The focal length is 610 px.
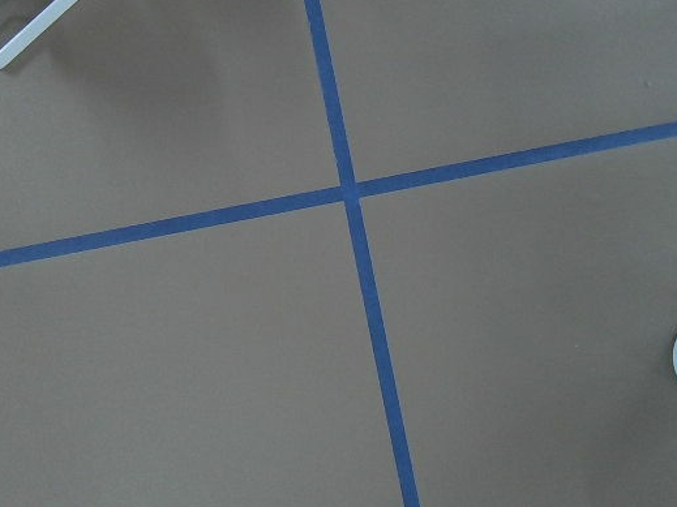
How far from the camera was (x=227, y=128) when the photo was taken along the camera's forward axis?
393mm

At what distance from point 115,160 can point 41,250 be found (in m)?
0.074

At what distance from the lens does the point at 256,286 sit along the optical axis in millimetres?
391

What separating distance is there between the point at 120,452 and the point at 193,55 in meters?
0.259

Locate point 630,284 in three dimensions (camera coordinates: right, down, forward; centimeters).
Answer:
(19.1, 2.1, 39.5)

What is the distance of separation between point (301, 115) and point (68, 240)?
16.9cm

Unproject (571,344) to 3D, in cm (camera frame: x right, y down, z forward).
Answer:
(15.2, 6.0, 39.3)

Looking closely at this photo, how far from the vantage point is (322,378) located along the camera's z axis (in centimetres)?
39.0

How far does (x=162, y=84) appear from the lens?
15.48 inches

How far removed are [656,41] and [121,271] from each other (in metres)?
0.380

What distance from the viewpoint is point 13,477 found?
38.5 cm

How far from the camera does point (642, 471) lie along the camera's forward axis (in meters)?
0.392

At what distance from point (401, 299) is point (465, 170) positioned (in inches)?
3.69

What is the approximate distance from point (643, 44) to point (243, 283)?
0.306 m

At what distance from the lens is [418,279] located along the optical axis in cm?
39.3

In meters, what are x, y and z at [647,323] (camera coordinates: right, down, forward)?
(0.203, 0.046, 0.394)

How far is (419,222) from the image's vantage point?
0.393m

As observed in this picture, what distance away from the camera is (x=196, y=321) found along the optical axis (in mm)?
389
